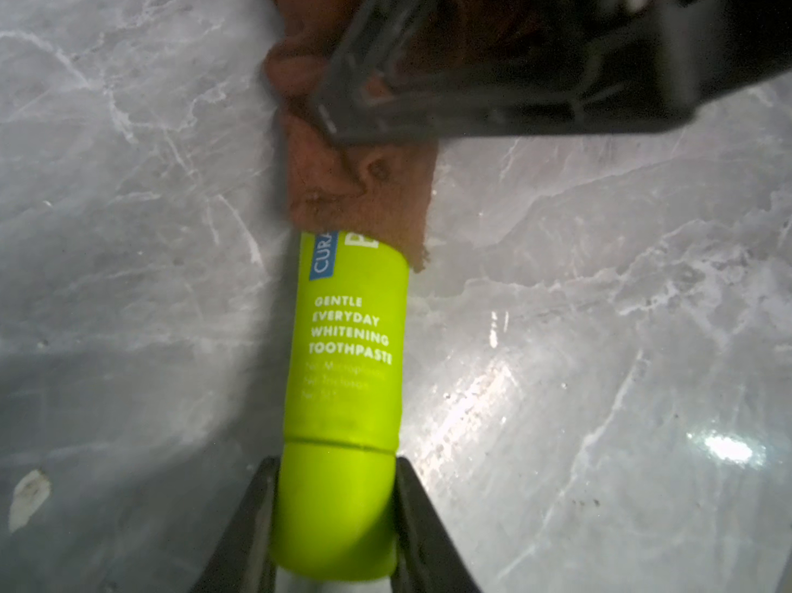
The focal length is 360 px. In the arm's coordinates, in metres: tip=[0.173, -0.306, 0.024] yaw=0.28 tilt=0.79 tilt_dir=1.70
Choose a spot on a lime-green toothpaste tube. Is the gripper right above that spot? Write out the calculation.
Lime-green toothpaste tube: pixel (348, 348)
Where the gripper would land: (343, 474)
Error right in the image ≈ -0.001 m
Error up in the image ≈ 0.029 m
Image right, in the arm's axes = (cos(yaw), sin(yaw)) = (cos(0.28), sin(0.28)) = (0.961, 0.276)
Image up, in the arm's axes = (-sin(yaw), cos(yaw)) = (-0.276, 0.961)
Move = error right × image right + error up × image up = -0.001 × (0.961, 0.276) + 0.029 × (-0.276, 0.961) = (-0.009, 0.028) m
New position = tip + move = (0.173, -0.306) + (-0.009, 0.028) = (0.164, -0.278) m
Length of the move = √((-0.009)² + 0.028²) = 0.029 m
Lined up (within 0.02 m)? 0.029 ≥ 0.02, so no
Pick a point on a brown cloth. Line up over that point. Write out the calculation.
Brown cloth: pixel (355, 196)
Where the gripper would land: (343, 474)
Error right in the image ≈ 0.003 m
Error up in the image ≈ 0.072 m
Image right, in the arm's axes = (cos(yaw), sin(yaw)) = (cos(0.28), sin(0.28)) = (0.961, 0.276)
Image up, in the arm's axes = (-sin(yaw), cos(yaw)) = (-0.276, 0.961)
Move = error right × image right + error up × image up = 0.003 × (0.961, 0.276) + 0.072 × (-0.276, 0.961) = (-0.017, 0.070) m
New position = tip + move = (0.173, -0.306) + (-0.017, 0.070) = (0.156, -0.236) m
Length of the move = √((-0.017)² + 0.070²) = 0.072 m
Lined up to begin with (within 0.02 m)? 0.072 ≥ 0.02, so no
